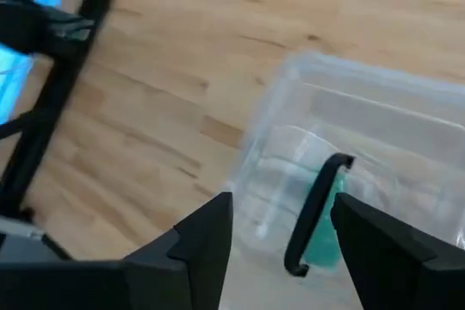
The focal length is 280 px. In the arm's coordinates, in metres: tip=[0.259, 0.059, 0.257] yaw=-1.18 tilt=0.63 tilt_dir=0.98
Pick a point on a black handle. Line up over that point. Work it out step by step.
Black handle: pixel (313, 214)
Where the gripper would land: (323, 200)
Gap right in the picture ≈ -0.007 m
Gap up in the picture ≈ -0.010 m
Picture right, in the arm's axes = (cos(yaw), sin(yaw)) = (cos(-1.18), sin(-1.18)) = (0.381, -0.925)
Picture up, in the arm's axes = (-sin(yaw), cos(yaw)) = (0.925, 0.381)
Move = gap right * picture right + gap up * picture up = -0.007 * (0.381, -0.925) + (-0.010) * (0.925, 0.381) = (-0.012, 0.003) m
Goal = tip + move = (0.259, 0.059) + (-0.012, 0.003) = (0.247, 0.062) m
Length of the move = sqrt((-0.012)^2 + 0.003^2) = 0.012 m
Already lined up (within 0.02 m)? 0.012 < 0.02, so yes
